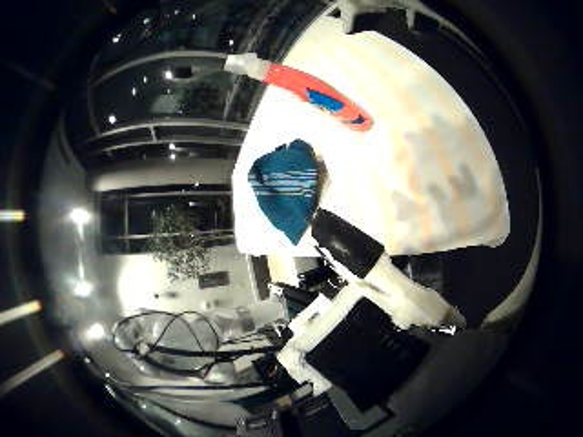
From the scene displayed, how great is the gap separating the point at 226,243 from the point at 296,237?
2.99m

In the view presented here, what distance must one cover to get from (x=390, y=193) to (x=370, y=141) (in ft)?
0.37

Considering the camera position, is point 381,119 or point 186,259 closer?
point 381,119

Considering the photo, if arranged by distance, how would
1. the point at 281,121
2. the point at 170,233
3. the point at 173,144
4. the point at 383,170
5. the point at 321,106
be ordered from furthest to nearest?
1. the point at 173,144
2. the point at 170,233
3. the point at 281,121
4. the point at 383,170
5. the point at 321,106

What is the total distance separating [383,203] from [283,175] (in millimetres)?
245

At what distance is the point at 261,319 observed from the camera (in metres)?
0.38

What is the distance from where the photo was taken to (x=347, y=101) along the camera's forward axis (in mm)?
166

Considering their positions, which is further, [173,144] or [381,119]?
[173,144]

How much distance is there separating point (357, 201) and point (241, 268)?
322.8 cm

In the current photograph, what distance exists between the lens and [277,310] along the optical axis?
0.41 m

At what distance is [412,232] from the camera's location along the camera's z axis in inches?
7.06

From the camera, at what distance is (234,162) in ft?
8.85

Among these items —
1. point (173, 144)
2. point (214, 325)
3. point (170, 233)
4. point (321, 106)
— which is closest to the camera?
point (321, 106)

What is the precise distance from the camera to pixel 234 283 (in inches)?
108.19

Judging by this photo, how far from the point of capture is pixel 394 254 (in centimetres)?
20.6

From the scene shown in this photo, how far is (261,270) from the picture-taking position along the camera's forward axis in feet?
9.54

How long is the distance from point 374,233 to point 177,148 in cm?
388.3

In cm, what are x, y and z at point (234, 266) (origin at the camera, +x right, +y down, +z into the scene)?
(-129.4, 117.0, 286.5)

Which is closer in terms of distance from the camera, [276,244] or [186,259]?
[276,244]

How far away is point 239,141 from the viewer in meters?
2.36

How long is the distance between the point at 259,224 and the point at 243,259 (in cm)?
264.3

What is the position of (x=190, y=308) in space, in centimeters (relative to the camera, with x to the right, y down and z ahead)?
(-209.0, 194.0, 206.3)

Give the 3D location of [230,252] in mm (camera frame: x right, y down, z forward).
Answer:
(-1387, 849, 2926)
